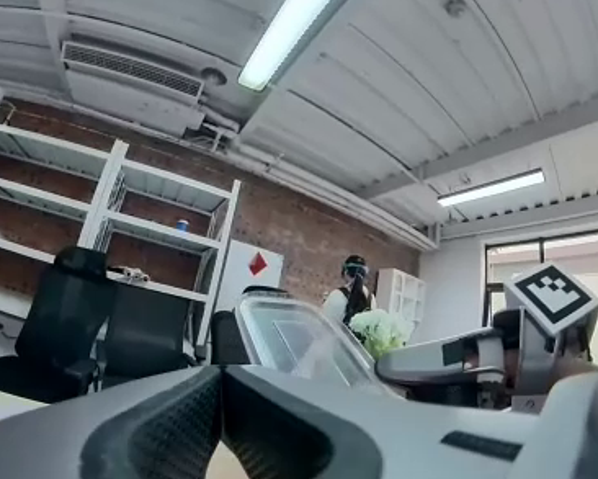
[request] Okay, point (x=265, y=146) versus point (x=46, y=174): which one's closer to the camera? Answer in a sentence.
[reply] Point (x=46, y=174) is nearer.
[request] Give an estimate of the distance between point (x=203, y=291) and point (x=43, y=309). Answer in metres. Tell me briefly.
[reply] Approximately 1.23 metres.
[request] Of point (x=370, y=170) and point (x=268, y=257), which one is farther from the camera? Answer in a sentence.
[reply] I'd go with point (x=370, y=170).
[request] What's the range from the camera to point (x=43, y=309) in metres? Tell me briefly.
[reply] Somewhere near 0.79 metres.
